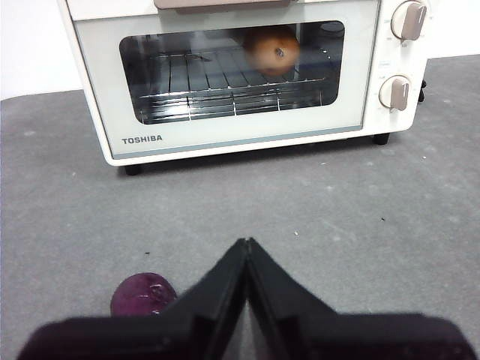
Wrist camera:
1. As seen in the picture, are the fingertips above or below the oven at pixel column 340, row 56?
below
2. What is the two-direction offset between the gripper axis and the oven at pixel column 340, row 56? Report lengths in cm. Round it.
right 10 cm; up 7 cm
